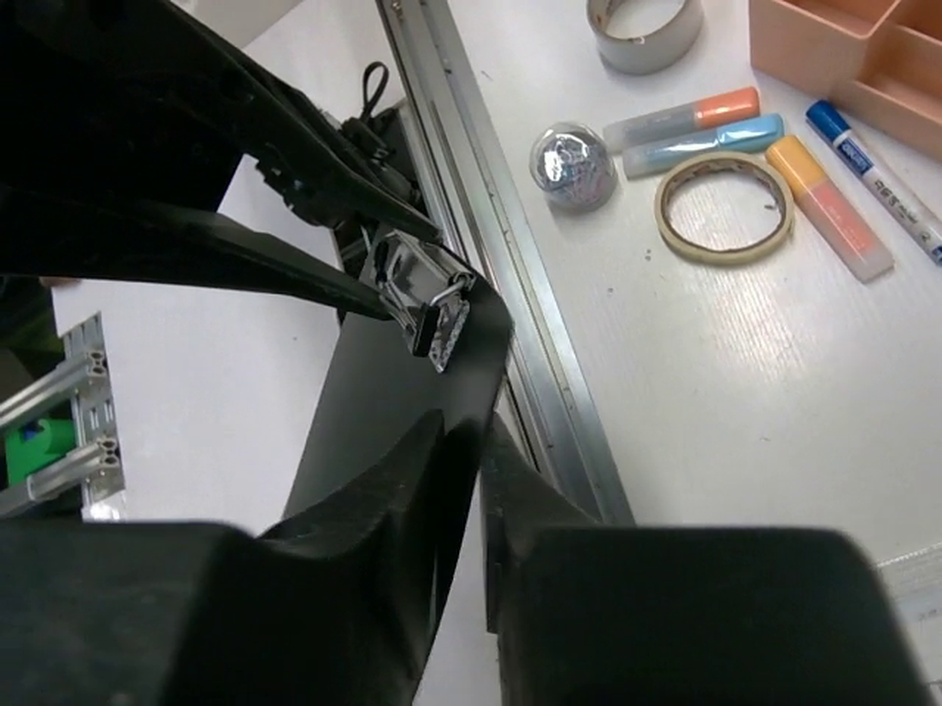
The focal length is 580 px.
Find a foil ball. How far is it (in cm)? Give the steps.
Position in the image: (573, 163)
Edge pixels: (548, 128), (598, 208)
Size in pixels = sqrt((598 - 548)^2 + (208 - 128)^2) = 94 px
Physical size: about 7.6 cm
Depth = focal length * physical size / size in pixels = 580 * 7.6 / 94 = 46.9 cm
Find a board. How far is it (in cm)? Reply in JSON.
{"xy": [383, 428], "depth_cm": 18.8}
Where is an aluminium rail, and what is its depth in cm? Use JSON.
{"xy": [499, 252], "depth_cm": 52.2}
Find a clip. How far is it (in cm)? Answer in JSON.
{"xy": [433, 316], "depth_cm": 16.5}
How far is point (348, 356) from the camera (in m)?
0.24
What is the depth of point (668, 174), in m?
0.45
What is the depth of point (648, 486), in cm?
44.0
